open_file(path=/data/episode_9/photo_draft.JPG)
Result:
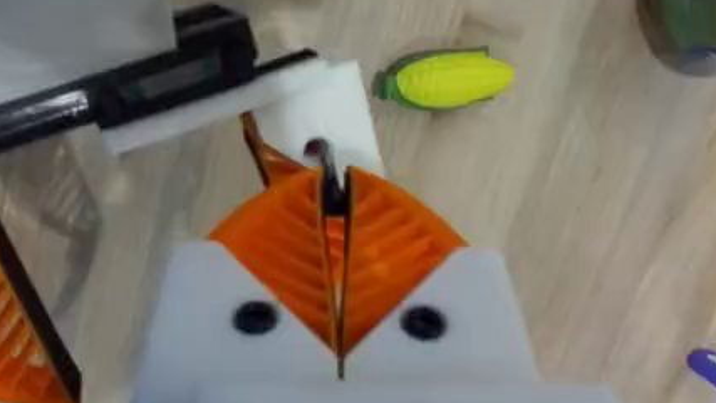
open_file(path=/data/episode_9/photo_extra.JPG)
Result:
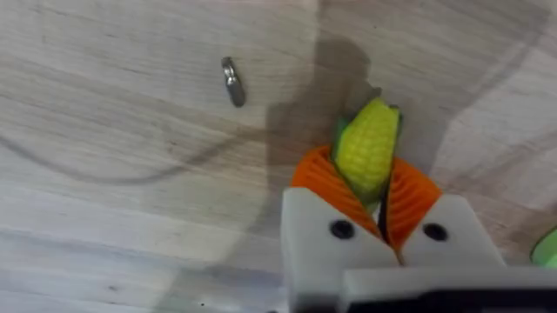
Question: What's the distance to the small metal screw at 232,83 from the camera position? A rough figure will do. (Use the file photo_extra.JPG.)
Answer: The small metal screw at 232,83 sits about 0.17 m away.

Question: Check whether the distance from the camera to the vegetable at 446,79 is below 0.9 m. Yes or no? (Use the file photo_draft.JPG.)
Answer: Yes.

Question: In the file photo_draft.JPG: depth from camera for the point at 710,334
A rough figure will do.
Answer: 0.57 m, roughly.

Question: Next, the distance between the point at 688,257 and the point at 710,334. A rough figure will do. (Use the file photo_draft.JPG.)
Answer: Around 0.09 m.

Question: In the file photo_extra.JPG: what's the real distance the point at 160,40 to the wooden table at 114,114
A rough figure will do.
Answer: roughly 0.05 m

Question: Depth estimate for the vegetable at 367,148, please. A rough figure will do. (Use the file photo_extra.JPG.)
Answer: The camera is 0.17 m from the vegetable at 367,148.

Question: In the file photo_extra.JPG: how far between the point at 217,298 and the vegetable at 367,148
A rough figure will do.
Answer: Best guess: 0.19 m.

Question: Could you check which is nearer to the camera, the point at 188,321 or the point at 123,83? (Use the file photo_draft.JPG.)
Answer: The point at 188,321.

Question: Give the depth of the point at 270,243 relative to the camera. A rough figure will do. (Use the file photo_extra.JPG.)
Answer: Roughly 0.24 m from the viewpoint.

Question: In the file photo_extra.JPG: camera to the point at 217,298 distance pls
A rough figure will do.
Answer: That's 0.27 m.

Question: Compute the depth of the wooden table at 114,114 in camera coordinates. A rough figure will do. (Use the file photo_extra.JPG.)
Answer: It's 0.18 m away.

